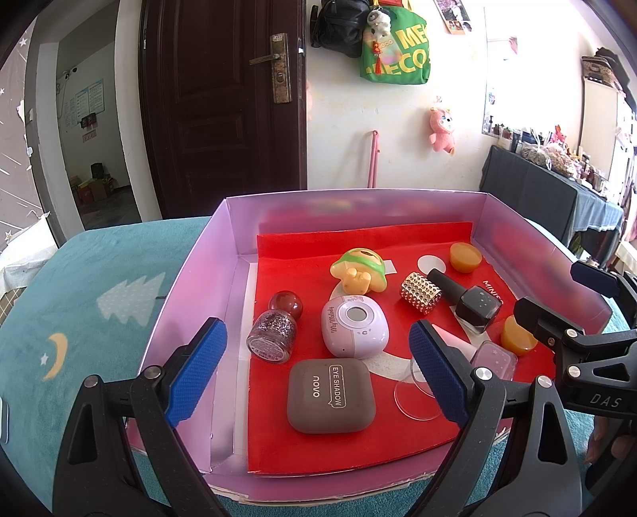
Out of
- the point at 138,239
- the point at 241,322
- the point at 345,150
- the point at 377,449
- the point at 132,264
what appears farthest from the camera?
the point at 345,150

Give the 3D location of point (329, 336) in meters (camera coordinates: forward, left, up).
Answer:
(0.150, -0.009, -0.053)

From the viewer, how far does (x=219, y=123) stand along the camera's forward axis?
0.78 meters

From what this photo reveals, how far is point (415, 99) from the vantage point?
37.15 inches

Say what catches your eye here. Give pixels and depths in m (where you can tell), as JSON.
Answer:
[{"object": "dark door", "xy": [222, 111], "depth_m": 0.746}, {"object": "grey eye shadow case", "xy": [331, 397], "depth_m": 0.112}, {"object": "glitter bottle", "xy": [272, 335], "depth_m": 0.144}, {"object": "studded silver cylinder", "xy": [420, 294], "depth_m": 0.181}, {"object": "lilac cardboard box", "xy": [191, 278], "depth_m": 0.137}, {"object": "clear cup", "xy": [414, 393]}]

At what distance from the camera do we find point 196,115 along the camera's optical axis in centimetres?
77.0

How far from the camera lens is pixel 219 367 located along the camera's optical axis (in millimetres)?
146

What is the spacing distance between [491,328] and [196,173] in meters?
1.10

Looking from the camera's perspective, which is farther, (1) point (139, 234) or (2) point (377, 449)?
(1) point (139, 234)

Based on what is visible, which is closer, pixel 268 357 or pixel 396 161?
pixel 268 357

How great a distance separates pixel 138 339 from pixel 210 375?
0.424ft

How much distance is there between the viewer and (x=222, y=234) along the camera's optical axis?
0.20 m

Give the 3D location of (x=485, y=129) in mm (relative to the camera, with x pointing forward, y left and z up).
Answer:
(1022, -964, 707)

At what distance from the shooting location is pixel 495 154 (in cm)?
104.1

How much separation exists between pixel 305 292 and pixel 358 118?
105.0 centimetres

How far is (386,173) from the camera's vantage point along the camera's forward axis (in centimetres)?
116.4

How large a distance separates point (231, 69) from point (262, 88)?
0.15 metres

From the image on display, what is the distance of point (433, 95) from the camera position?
92.8 centimetres
